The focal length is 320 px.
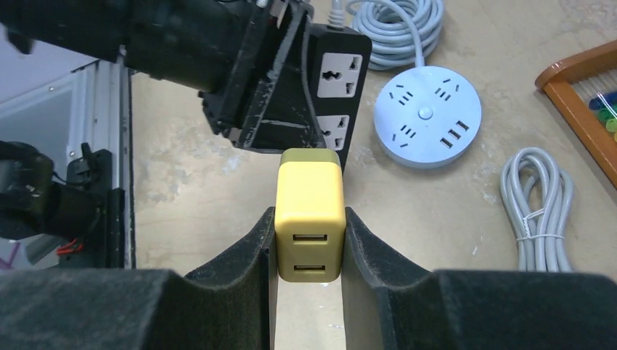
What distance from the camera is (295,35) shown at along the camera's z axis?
7.68 inches

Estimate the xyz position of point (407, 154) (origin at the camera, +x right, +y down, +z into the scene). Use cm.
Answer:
(9.5, -2.7, 32.6)

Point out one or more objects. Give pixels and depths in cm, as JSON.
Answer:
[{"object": "yellow two-port USB plug", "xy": [310, 212], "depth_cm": 11.0}]

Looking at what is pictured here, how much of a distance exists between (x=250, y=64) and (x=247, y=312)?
0.157 m

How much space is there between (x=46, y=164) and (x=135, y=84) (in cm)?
22.3

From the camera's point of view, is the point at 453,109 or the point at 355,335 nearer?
the point at 355,335

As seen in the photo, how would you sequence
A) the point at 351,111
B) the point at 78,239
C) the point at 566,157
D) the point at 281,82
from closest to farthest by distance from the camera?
1. the point at 281,82
2. the point at 351,111
3. the point at 566,157
4. the point at 78,239

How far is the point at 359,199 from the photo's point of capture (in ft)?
1.153

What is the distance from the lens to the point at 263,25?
179mm

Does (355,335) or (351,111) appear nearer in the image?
(355,335)

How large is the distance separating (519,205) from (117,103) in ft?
1.859

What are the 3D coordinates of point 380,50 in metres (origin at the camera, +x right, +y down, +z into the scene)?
(0.077, -0.153, 0.372)

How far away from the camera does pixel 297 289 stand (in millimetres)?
333

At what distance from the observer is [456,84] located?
0.328 metres

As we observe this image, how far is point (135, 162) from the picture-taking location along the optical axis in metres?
0.451

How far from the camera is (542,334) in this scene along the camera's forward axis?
3.0 cm

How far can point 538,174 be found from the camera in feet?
0.960

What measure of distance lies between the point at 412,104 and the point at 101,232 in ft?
1.355
